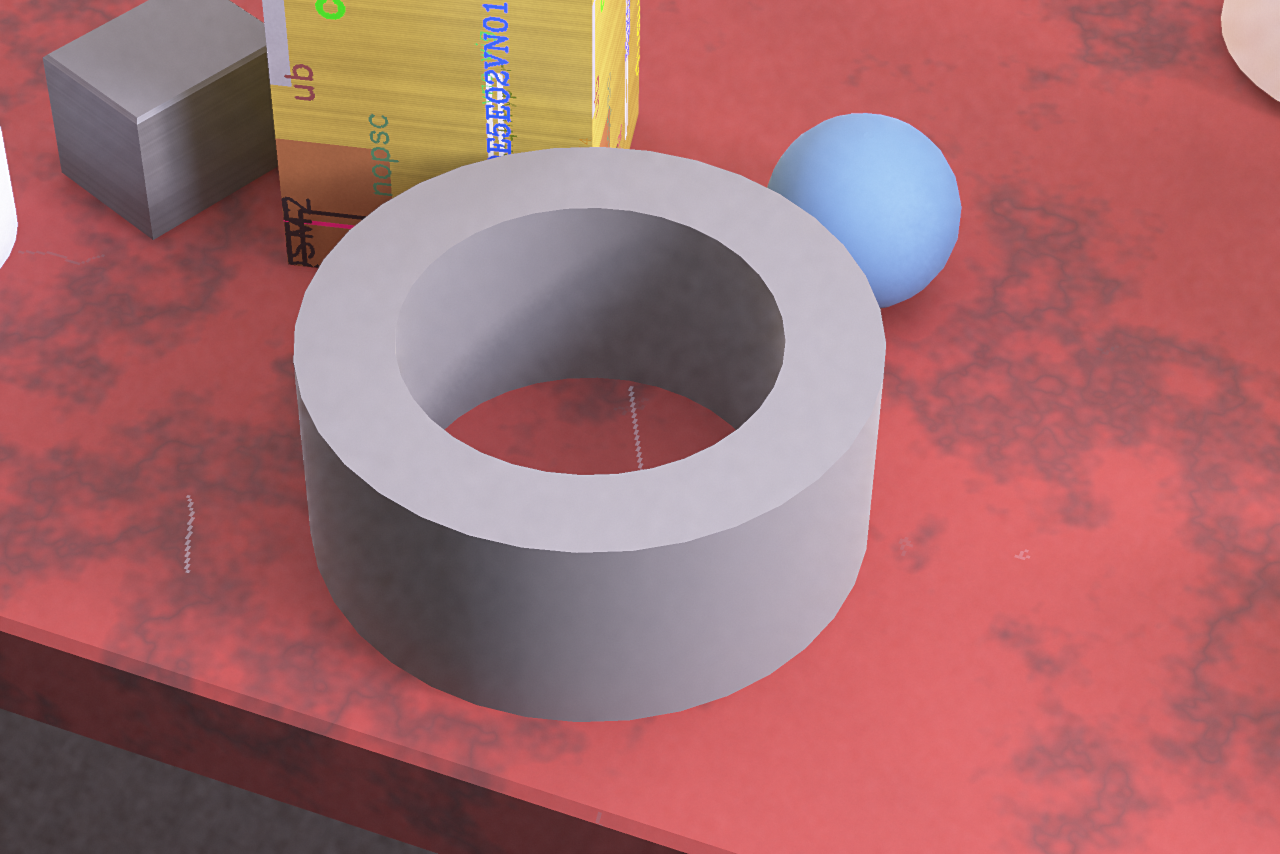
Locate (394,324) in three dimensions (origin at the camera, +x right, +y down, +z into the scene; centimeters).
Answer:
(-4.8, -2.0, 56.6)

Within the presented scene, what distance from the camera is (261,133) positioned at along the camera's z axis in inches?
26.06

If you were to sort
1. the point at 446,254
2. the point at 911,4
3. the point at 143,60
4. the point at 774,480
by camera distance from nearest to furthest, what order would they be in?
the point at 774,480, the point at 446,254, the point at 143,60, the point at 911,4

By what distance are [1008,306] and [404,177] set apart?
0.136 m

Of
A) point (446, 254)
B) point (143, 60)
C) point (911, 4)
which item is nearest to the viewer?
point (446, 254)

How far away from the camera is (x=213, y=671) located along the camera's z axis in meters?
0.565

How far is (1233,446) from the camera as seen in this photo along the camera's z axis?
0.613 metres

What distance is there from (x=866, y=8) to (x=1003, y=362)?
129 millimetres

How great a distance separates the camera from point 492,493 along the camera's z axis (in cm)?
53.4

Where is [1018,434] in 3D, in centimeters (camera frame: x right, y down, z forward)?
(8.0, 0.2, 61.4)

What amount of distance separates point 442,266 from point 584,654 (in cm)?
8.9

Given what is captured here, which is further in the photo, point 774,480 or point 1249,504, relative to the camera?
point 1249,504

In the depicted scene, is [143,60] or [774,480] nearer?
[774,480]

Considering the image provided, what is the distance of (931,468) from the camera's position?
60.7 cm

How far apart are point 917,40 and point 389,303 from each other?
196mm

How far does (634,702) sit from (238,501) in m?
0.100

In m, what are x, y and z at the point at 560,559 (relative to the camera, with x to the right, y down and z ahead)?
(-0.014, 0.024, 0.525)

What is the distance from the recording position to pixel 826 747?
21.79 inches

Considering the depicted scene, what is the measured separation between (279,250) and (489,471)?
0.136 m

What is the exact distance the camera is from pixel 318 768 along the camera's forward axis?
1.853 ft

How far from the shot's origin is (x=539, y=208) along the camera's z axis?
591 mm

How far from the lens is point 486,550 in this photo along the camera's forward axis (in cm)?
52.7
